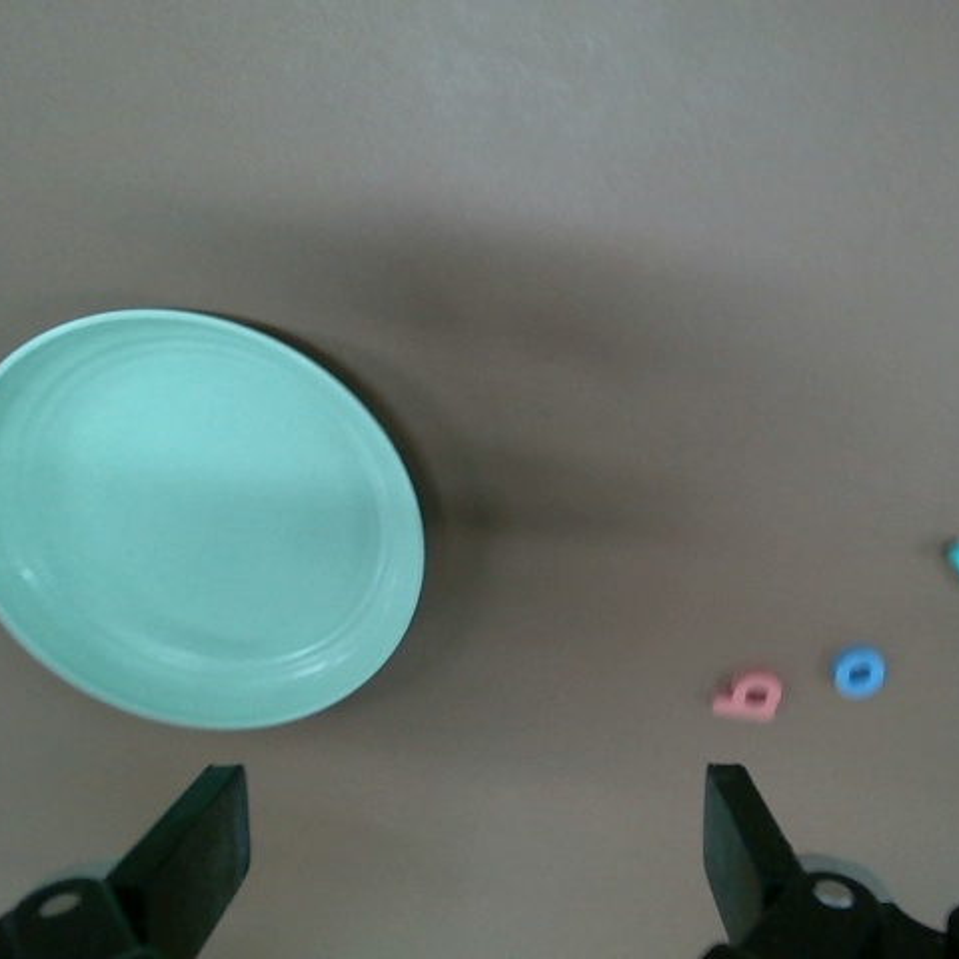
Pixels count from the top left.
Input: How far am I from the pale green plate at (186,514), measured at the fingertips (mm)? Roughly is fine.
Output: 240
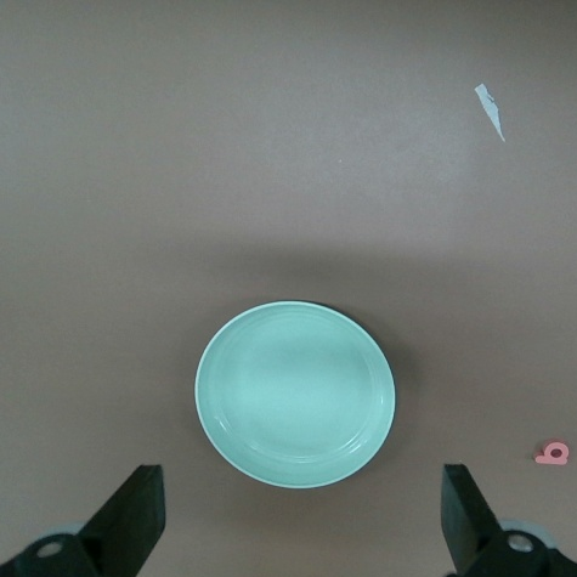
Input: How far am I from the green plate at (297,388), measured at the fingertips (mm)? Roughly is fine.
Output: 323
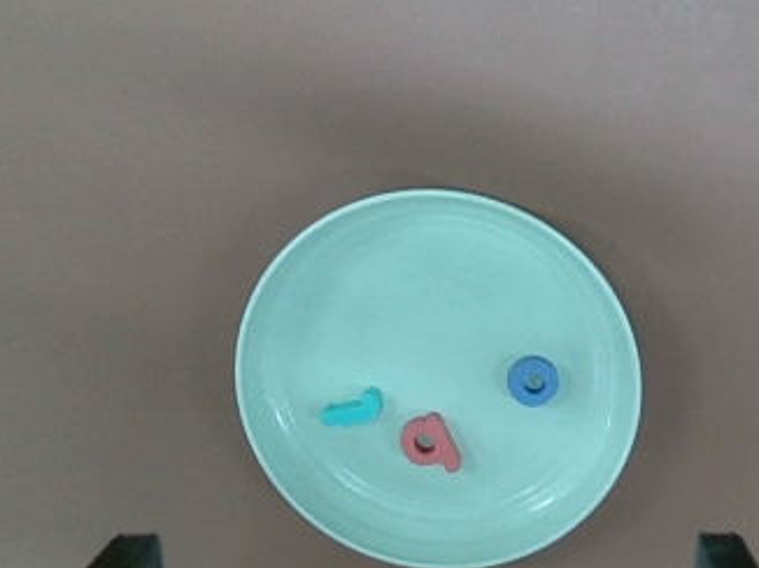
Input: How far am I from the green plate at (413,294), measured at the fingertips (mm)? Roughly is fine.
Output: 290
